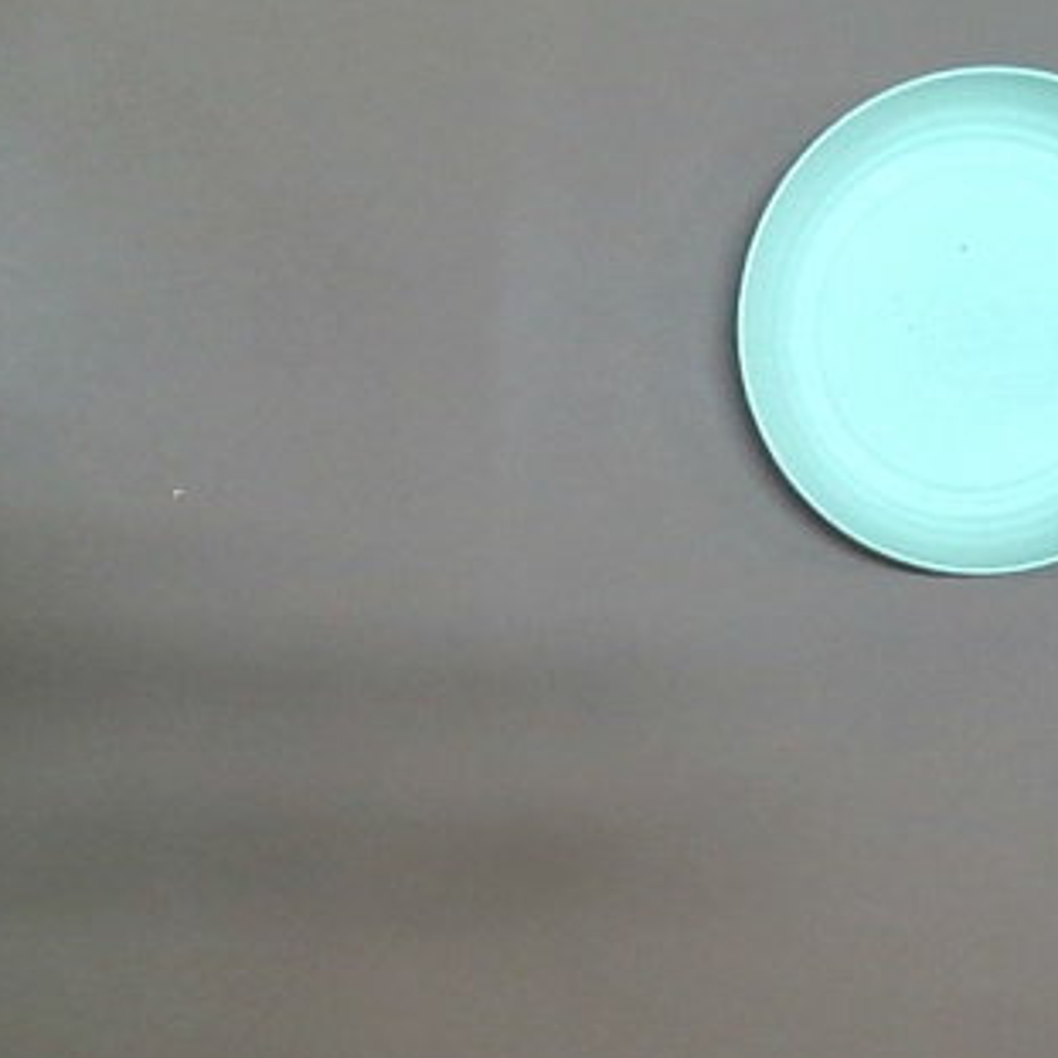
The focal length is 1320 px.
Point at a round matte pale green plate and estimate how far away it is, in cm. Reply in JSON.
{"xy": [988, 277], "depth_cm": 60.4}
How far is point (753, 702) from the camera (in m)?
0.637
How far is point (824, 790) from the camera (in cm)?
64.1
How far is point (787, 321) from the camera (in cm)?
60.4
